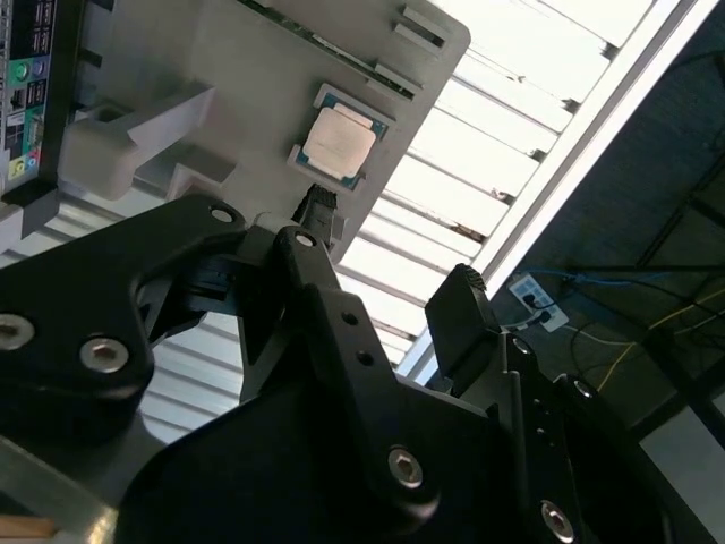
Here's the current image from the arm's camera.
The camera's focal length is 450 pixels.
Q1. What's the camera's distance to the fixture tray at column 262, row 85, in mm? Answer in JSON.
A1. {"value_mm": 314}

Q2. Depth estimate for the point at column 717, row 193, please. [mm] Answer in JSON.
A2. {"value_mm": 1181}

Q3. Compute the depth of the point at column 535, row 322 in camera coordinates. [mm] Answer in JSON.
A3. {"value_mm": 1422}

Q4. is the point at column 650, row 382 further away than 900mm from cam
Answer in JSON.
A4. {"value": true}

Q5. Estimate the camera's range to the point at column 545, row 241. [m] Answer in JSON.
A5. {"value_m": 1.288}

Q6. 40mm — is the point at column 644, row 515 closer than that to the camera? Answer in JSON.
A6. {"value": false}

